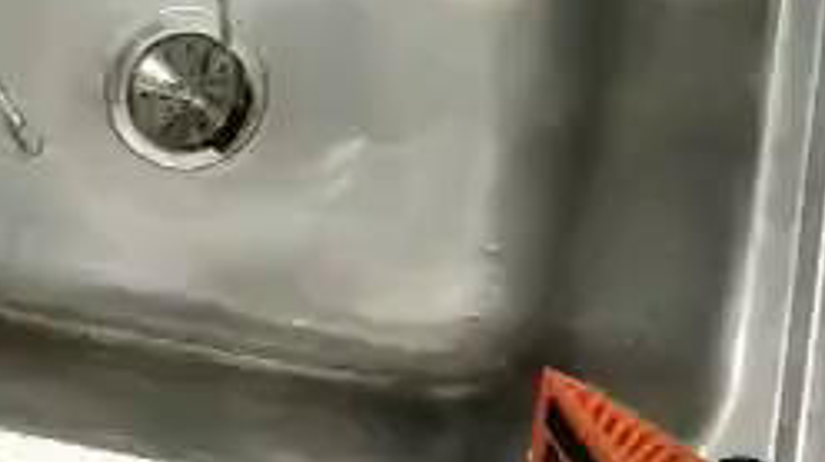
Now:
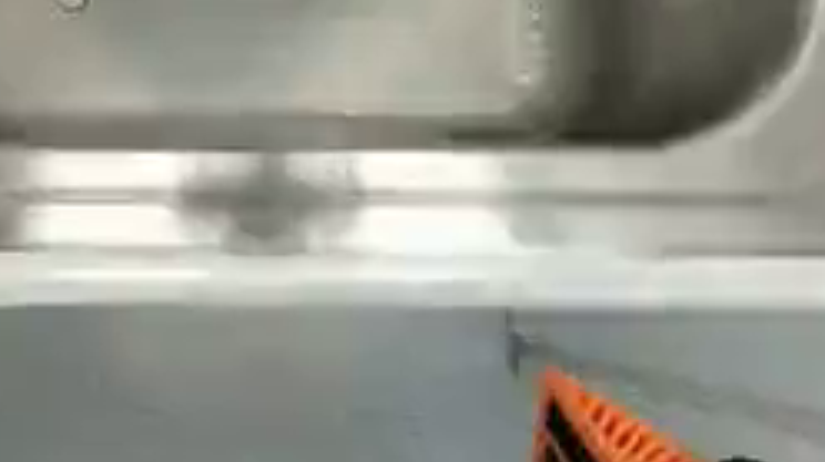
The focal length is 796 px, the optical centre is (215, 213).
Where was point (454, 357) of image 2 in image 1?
out of view
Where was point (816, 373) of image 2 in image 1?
out of view
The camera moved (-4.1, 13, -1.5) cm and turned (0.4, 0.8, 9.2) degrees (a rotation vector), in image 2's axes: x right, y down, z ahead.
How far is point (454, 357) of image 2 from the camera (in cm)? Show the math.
Same point in image 1: out of view, so can't triangulate
Depth by eye ≈ 117.0 cm
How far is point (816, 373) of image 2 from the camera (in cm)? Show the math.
Same point in image 1: out of view, so can't triangulate
Depth by eye ≈ 50.8 cm
